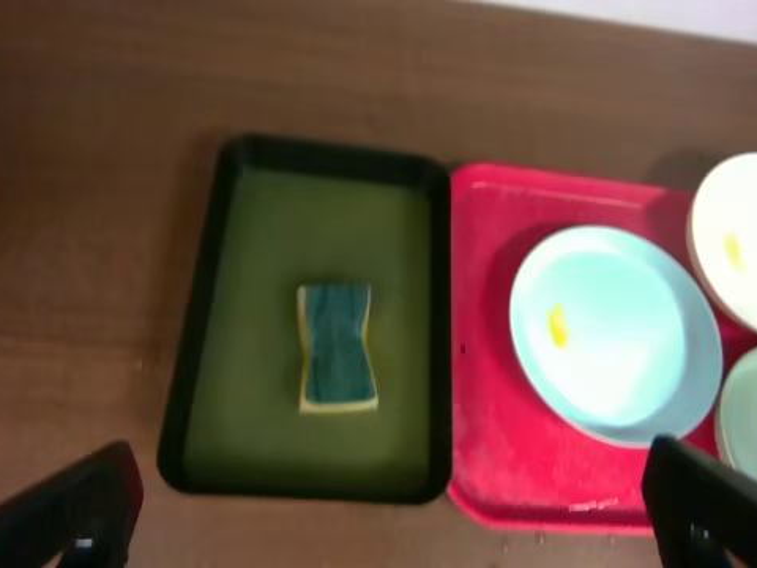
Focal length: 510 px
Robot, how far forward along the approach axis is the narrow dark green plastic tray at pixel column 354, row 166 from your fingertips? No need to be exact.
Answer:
about 0.37 metres
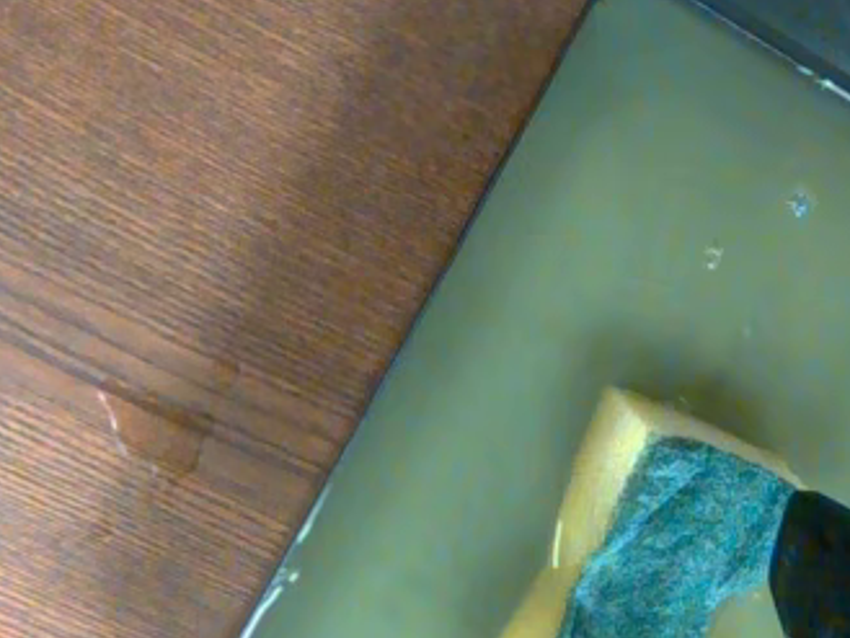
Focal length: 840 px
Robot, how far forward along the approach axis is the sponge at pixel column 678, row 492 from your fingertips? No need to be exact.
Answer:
about 0.09 metres
